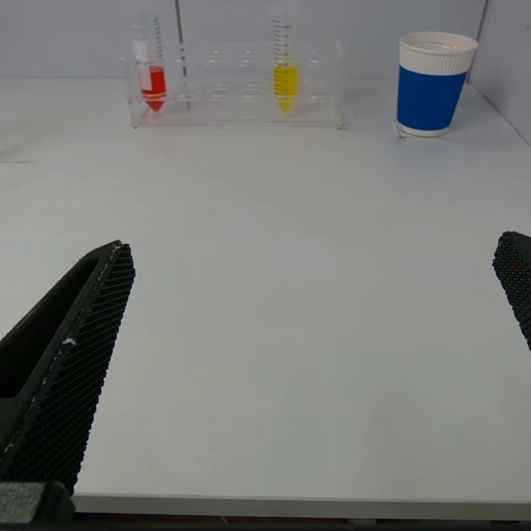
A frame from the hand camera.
Q: From this photo, how wide is the blue-and-white cup at pixel (436, 54) (cm)? No need to be exact. Leave out the unit.
A: 6
